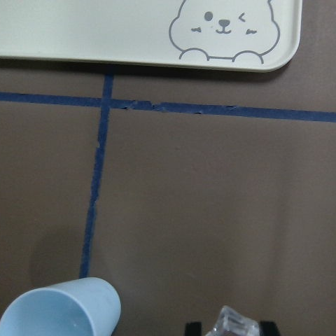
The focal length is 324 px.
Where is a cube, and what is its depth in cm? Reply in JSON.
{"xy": [232, 322], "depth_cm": 20.6}
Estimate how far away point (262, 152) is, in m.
0.315
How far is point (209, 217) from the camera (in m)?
0.315
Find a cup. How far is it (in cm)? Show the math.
Position in the image: (59, 308)
Endpoints: (8, 306), (120, 306)
Span in the image = 120 − 8 = 112 px
Physical span ≈ 9.5 cm
Depth = focal length × physical span / span in the image = 324 × 9.5 / 112 = 27.5 cm
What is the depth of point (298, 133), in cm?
31.4
